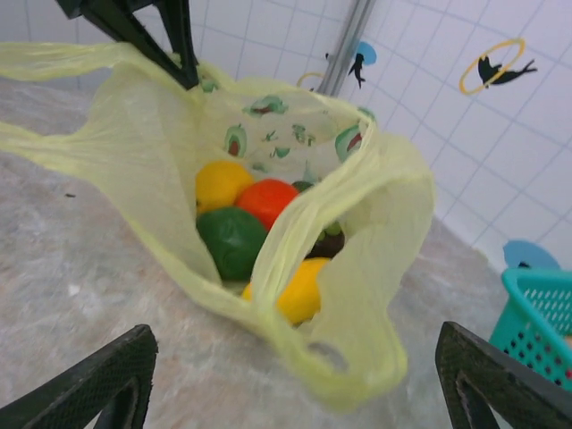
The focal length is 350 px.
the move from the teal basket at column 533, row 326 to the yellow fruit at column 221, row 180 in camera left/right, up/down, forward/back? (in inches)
left: 10.9; up: 5.1; forward: 3.9

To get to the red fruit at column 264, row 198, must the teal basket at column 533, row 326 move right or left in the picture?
left

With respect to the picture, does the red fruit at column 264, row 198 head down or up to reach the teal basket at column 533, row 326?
down

